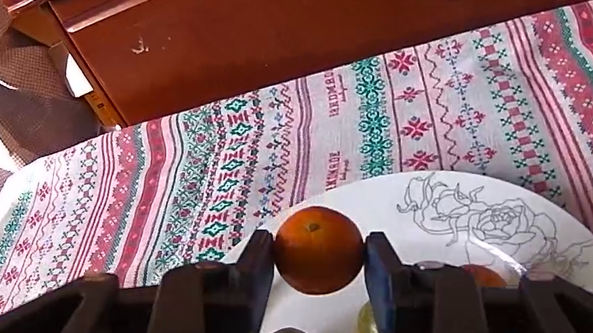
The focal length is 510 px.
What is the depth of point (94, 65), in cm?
38.6
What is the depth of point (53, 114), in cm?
57.5
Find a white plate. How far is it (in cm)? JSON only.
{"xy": [449, 217], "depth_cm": 22.6}
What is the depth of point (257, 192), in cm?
29.3
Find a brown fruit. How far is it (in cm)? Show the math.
Pixel: (317, 244)
Edge pixels: (282, 277), (354, 223)
Size in the image = √((354 - 282)² + (277 - 223)²) = 90 px
Actual size ≈ 2.4 cm
Depth = focal length × actual size / size in the image = 510 × 2.4 / 90 = 13.6 cm
